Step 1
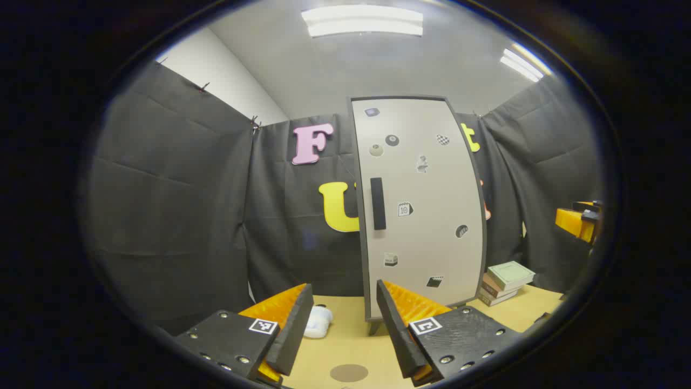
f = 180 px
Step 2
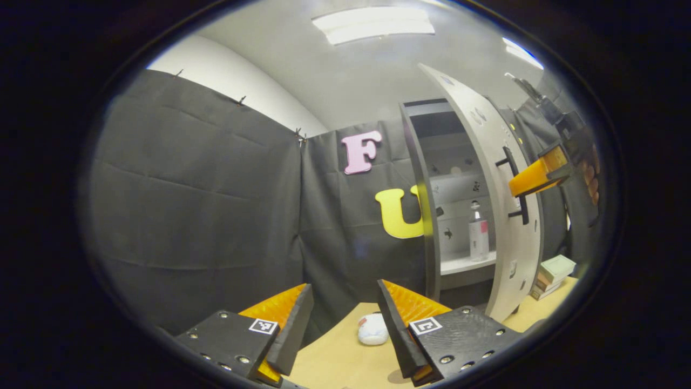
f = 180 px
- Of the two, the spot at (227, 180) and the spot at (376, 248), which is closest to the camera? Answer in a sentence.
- The spot at (227, 180) sits closer.
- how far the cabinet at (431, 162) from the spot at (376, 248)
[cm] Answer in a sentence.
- They're about 57.1 cm apart.
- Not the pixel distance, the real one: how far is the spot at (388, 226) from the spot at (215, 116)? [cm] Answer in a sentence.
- I'd say 115.3 cm.
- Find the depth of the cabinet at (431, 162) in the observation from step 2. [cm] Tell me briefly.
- 71.8 cm or so.
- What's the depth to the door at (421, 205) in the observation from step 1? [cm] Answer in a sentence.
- It's roughly 41.5 cm from the lens.
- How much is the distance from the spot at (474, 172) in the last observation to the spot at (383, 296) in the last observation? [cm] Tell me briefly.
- About 79.1 cm.
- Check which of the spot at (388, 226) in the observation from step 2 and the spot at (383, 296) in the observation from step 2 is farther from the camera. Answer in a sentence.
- The spot at (388, 226) in the observation from step 2 is further away.
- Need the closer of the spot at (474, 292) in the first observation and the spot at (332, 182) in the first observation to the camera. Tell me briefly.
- The spot at (474, 292) in the first observation, it seems.
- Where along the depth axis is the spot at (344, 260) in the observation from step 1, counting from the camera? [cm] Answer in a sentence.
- That's 86.6 cm.
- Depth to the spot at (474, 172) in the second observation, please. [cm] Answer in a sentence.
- It's 62.1 cm away.
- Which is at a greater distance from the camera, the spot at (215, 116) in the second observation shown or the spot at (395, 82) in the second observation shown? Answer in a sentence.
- The spot at (395, 82) in the second observation shown sits farther back.
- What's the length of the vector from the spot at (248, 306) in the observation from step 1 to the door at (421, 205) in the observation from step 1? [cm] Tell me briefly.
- About 111.3 cm apart.
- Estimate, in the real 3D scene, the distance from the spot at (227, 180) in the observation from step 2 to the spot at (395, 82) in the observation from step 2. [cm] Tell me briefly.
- About 221.3 cm, straight-line.
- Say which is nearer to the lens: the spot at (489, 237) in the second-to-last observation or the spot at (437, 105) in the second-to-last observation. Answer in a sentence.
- The spot at (437, 105) in the second-to-last observation is nearer the lens.
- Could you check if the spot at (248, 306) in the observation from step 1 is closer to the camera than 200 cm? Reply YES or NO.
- YES
